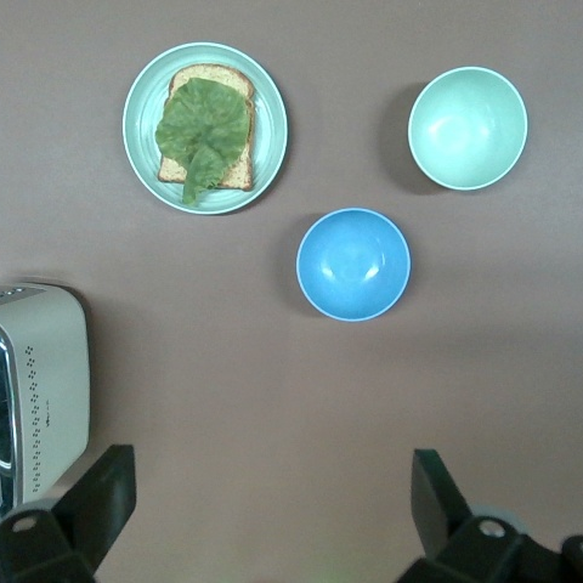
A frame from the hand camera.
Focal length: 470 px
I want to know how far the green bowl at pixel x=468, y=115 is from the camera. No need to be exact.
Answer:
22 inches
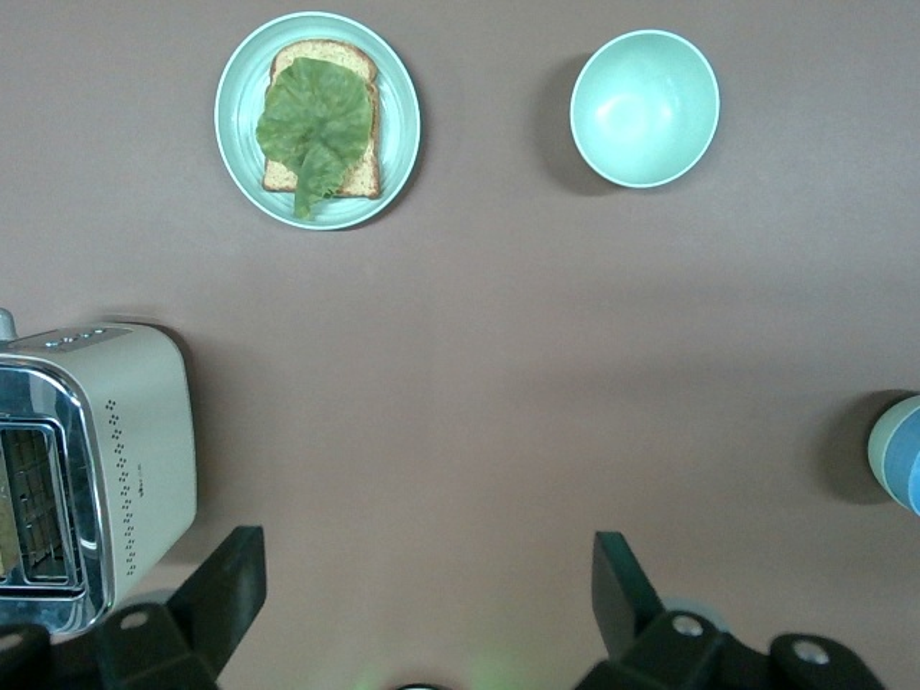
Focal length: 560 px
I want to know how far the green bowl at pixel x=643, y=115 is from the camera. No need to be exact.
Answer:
21 inches
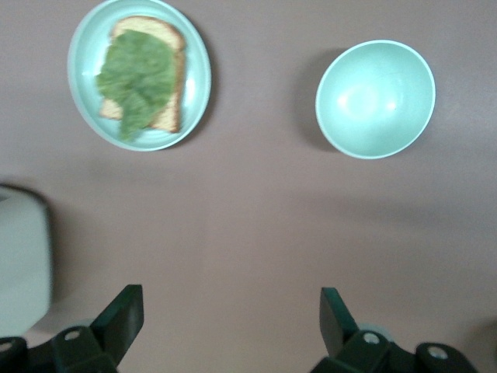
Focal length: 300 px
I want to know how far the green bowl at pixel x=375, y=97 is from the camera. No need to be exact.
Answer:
15 inches
